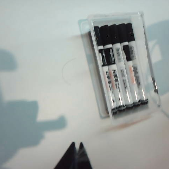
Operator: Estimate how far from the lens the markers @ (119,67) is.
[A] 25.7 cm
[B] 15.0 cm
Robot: [A] 25.7 cm
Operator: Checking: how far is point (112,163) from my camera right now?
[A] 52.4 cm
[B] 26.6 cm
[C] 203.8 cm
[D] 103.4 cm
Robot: [B] 26.6 cm
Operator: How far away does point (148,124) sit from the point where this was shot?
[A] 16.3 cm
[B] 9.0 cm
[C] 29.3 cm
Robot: [C] 29.3 cm
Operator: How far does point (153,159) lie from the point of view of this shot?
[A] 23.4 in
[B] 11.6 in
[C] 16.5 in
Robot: [B] 11.6 in
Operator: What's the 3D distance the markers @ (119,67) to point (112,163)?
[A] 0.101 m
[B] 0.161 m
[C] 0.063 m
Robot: [B] 0.161 m
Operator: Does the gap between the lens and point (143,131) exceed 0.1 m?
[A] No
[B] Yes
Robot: [B] Yes
